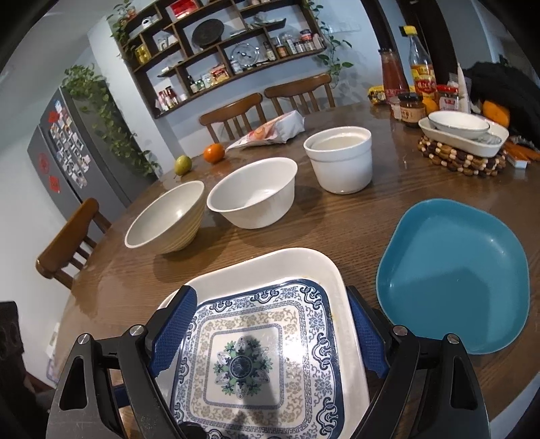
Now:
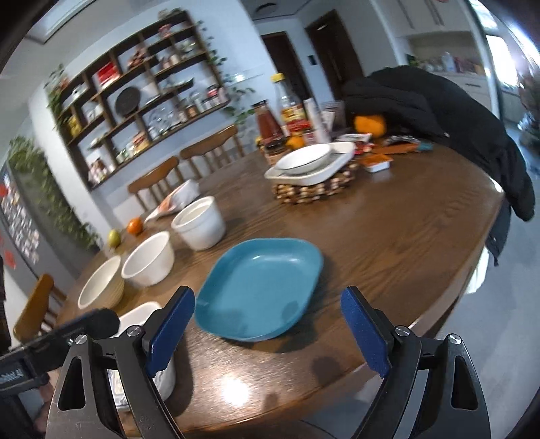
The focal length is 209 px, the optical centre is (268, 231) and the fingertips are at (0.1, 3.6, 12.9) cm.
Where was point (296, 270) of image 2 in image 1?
[497, 258]
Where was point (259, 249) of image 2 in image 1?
[451, 216]
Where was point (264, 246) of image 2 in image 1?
[459, 213]
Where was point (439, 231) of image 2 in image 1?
out of view
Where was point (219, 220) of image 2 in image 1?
[371, 160]
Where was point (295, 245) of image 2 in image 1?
[493, 223]
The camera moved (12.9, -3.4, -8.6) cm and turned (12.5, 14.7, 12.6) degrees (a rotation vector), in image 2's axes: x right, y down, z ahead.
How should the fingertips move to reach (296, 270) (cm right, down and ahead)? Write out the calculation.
Same point in image 1: (497, 258)
Lens distortion: too large to triangulate
Depth by eye ~ 22.2 cm
Right of the camera ~ 3.0 cm
Down from the camera ~ 4.3 cm
From the fingertips = (right, down, depth) - fingertips = (3.0, 4.3, 22.2) - (0.1, 3.6, 12.9) = (2.9, 0.7, 9.3) cm
Is that point where the fingertips would close? no
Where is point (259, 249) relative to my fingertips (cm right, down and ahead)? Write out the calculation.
Same point in image 1: (451, 216)
Lens distortion: too large to triangulate
Depth by eye ~ 25.8 cm
Right of the camera = (x - centre x) * depth / focal length = (259 - 268) * 25.8 / 209 = -1.1 cm
Down from the camera = (y - centre y) * depth / focal length = (249 - 231) * 25.8 / 209 = 2.2 cm
From the fingertips = (right, down, depth) - fingertips = (-1.1, 2.2, 25.8) - (0.1, 3.6, 12.9) = (-1.2, -1.4, 12.9) cm
Is that point where the fingertips would close? no
